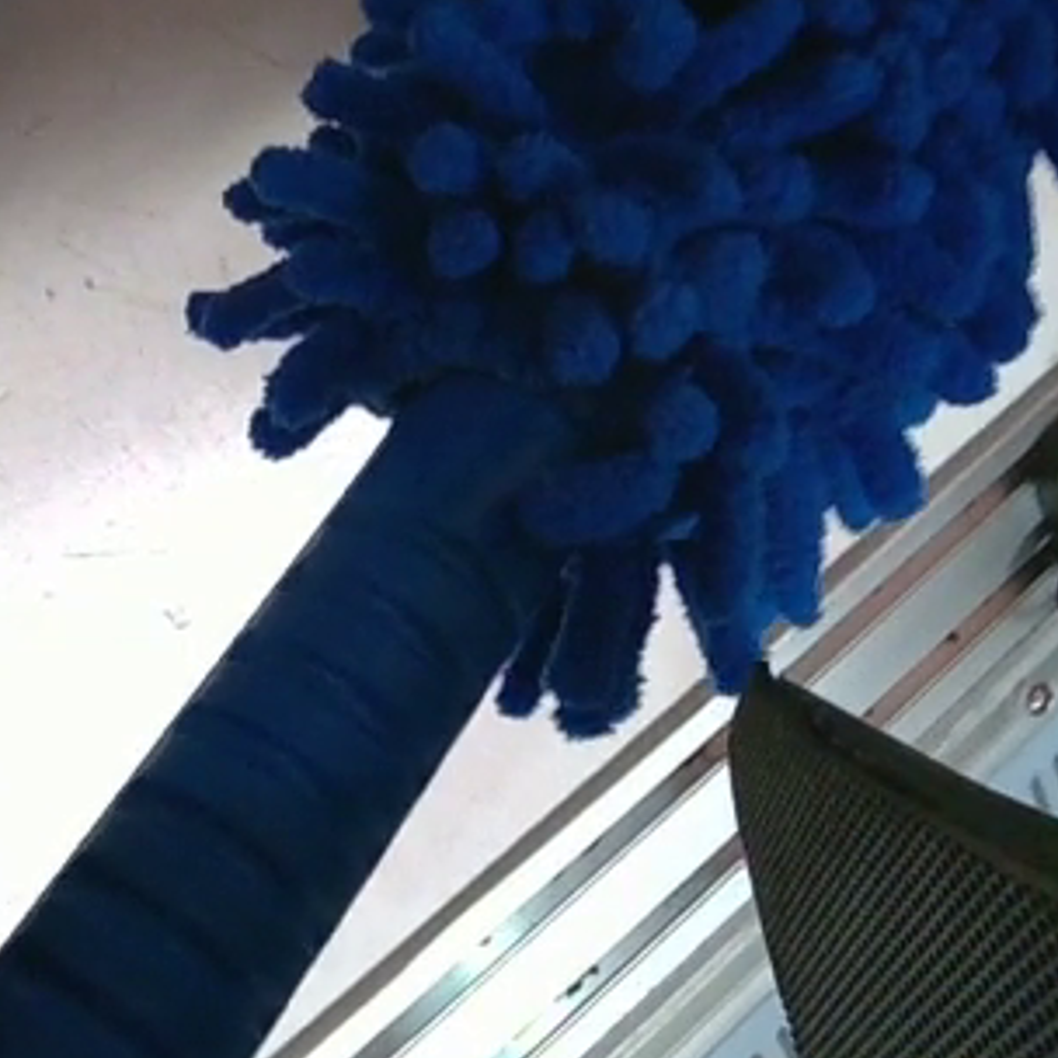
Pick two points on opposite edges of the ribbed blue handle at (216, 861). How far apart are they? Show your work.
Real size ~ 2.3 cm
Opposite edges: (120, 798), (330, 936)
Apparent size = sqrt((330 - 120)**2 + (936 - 798)**2) = 251 px
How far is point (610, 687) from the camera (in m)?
0.151
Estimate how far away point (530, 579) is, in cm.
14.8
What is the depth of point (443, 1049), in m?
0.333
